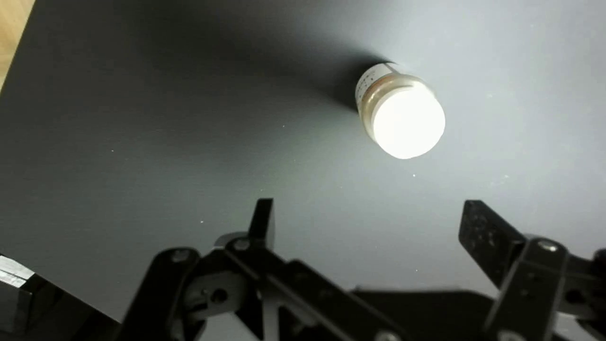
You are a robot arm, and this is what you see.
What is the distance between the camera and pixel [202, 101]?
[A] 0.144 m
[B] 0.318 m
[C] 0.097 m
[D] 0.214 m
[B] 0.318 m

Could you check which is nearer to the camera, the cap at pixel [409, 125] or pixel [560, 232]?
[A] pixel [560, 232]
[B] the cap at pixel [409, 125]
[B] the cap at pixel [409, 125]

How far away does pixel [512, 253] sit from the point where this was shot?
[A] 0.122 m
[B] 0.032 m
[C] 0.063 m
[A] 0.122 m

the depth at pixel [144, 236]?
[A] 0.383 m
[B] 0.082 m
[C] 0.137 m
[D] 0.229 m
[A] 0.383 m

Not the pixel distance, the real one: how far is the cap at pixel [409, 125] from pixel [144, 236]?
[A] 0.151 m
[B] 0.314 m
[B] 0.314 m

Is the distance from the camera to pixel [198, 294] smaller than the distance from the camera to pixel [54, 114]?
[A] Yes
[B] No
[A] Yes

